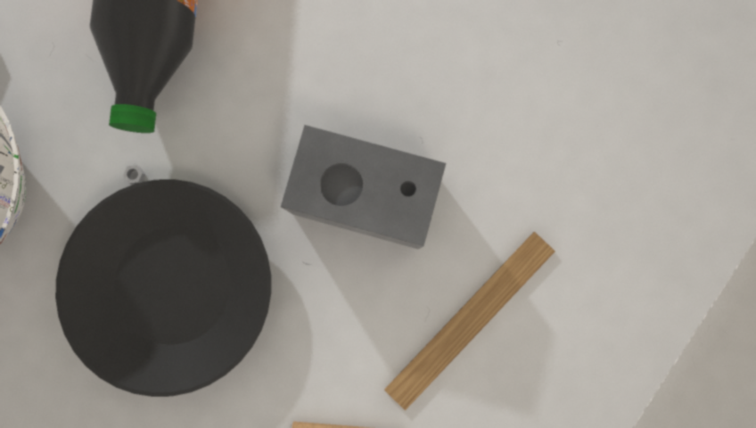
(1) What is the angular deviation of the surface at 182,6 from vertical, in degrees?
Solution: Around 24°.
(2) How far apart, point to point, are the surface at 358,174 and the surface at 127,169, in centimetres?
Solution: Around 18.0 cm.
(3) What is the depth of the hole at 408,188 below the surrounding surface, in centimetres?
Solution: Around 0.8 cm.
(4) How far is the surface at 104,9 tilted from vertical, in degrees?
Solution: Around 67°.
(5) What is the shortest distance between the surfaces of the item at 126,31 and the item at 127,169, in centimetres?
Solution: Around 2.6 cm.
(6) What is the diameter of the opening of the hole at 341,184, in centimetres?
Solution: Around 2.9 cm.
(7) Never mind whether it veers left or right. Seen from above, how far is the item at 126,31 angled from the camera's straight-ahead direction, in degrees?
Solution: Around 6°.
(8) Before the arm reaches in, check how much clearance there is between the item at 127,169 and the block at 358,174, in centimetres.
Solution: Around 11.6 cm.
